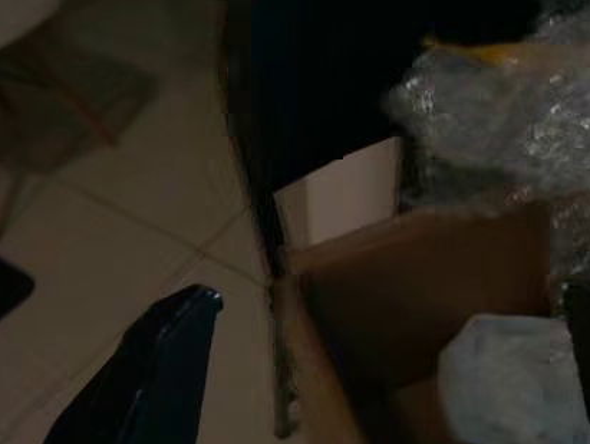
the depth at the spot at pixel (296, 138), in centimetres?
Maybe 43.0 cm.
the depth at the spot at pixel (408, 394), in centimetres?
Maybe 45.5 cm.
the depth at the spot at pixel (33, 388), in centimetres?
Maybe 98.7 cm.
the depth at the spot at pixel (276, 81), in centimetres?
Maybe 40.7 cm.
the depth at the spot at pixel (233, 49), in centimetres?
Maybe 39.4 cm.
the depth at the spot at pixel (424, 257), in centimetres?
Maybe 37.5 cm.
